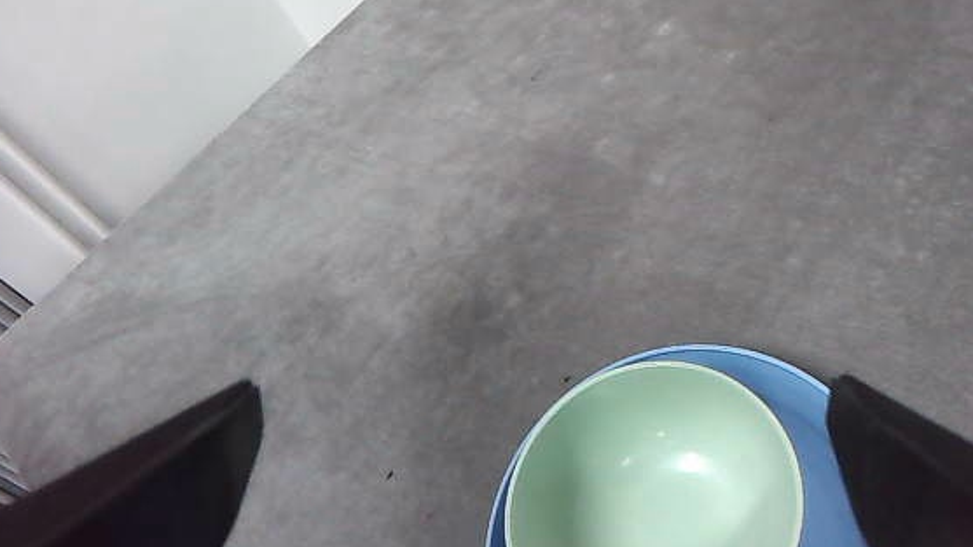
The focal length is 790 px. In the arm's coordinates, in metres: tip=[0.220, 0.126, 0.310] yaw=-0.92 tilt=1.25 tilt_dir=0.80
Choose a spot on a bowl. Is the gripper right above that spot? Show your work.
Bowl: pixel (654, 502)
Spot straight below the gripper: below the image
Error right in the image ≈ -0.054 m
Error up in the image ≈ 0.133 m
Image right, in the arm's axes = (cos(yaw), sin(yaw)) = (cos(-0.92), sin(-0.92)) = (0.606, -0.796)
Image up, in the arm's axes = (-sin(yaw), cos(yaw)) = (0.796, 0.606)
Move = error right · image right + error up · image up = -0.054 · (0.606, -0.796) + 0.133 · (0.796, 0.606) = (0.073, 0.124) m
Goal = tip + move = (0.220, 0.126) + (0.073, 0.124) = (0.293, 0.250) m
Distance to move = √(0.073² + 0.124²) = 0.144 m
Lined up (within 0.02 m)? 0.144 ≥ 0.02, so no
